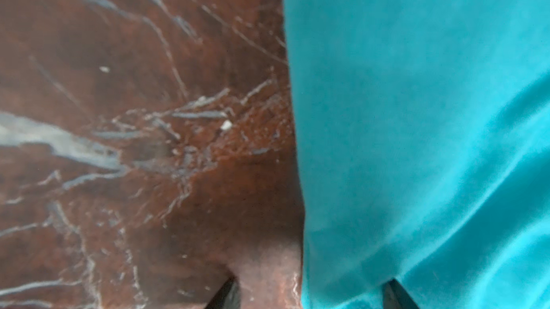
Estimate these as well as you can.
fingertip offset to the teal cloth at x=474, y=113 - right 0.048 metres / up 0.060 metres / forward 0.010 metres
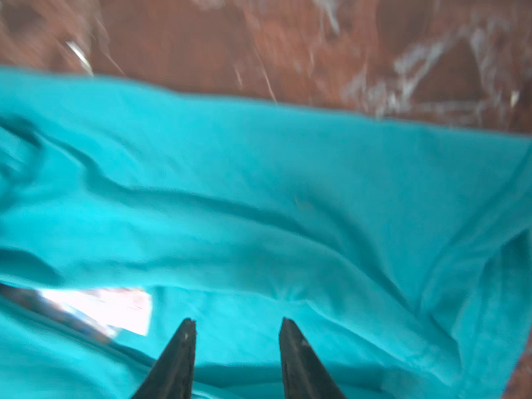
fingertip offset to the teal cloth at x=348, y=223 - right 0.071 metres / up 0.013 metres / forward 0.056 metres
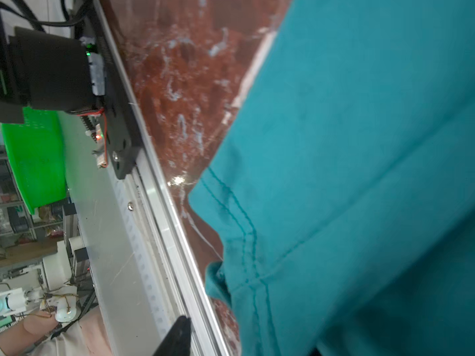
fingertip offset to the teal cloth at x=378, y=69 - right 0.040 metres / up 0.089 metres / forward 0.007 metres
